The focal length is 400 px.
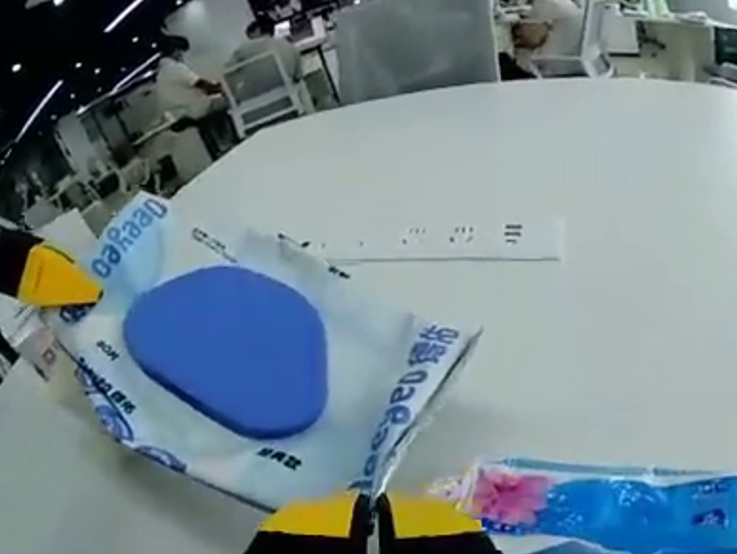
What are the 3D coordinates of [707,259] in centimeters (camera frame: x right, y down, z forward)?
(26.1, -2.1, 23.0)

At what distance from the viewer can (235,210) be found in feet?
1.92

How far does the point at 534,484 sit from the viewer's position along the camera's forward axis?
0.14 m

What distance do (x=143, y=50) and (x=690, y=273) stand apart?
599.6 cm

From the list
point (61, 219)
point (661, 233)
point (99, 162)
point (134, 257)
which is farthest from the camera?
point (99, 162)

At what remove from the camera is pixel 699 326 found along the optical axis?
19.3cm

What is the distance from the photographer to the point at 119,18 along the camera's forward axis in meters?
3.66

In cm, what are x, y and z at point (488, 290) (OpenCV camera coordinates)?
(8.6, 0.9, 28.0)

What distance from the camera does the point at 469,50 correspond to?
0.81 m

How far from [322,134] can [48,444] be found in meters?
0.71

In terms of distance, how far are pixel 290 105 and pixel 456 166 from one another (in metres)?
2.64

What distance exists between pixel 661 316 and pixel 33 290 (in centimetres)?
36.3

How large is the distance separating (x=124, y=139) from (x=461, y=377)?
5.68 m

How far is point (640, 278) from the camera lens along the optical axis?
0.24 meters

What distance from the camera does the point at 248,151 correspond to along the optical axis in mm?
898

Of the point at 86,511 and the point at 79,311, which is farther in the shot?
the point at 86,511

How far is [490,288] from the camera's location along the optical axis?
281mm

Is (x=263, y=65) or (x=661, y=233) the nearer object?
(x=661, y=233)

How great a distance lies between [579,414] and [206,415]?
0.19m

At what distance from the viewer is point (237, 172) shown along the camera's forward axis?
2.522ft

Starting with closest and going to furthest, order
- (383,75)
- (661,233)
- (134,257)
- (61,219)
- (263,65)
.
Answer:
1. (134,257)
2. (661,233)
3. (383,75)
4. (61,219)
5. (263,65)

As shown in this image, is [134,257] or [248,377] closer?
[248,377]

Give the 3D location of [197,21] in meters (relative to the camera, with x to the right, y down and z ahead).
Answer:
(-2.215, -3.446, 4.214)
